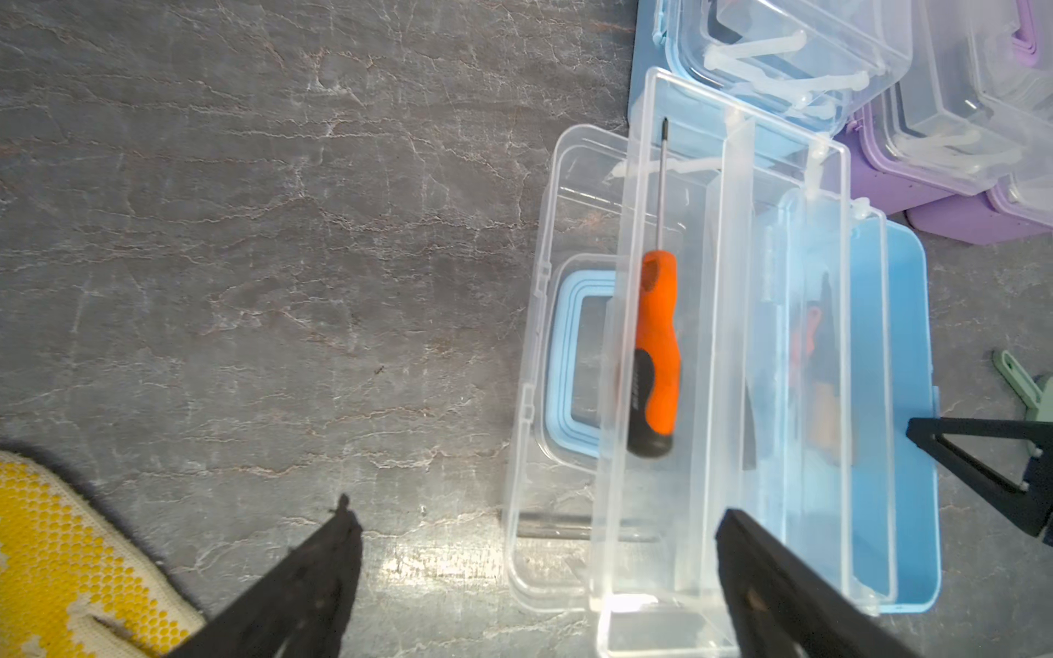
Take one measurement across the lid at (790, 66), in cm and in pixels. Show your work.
Actual size ≈ 15.2 cm
Edge pixels: (671, 66), (907, 66)
Size in the image = 907 − 671 = 236 px
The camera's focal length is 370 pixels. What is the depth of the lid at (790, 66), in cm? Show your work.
Distance = focal length × actual size / size in the image = 370 × 15.2 / 236 = 23.8 cm
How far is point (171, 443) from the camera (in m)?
0.21
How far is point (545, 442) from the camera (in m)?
0.27
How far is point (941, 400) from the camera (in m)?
0.40
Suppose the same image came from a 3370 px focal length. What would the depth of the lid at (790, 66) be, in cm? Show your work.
Distance = focal length × actual size / size in the image = 3370 × 15.2 / 236 = 217.1 cm
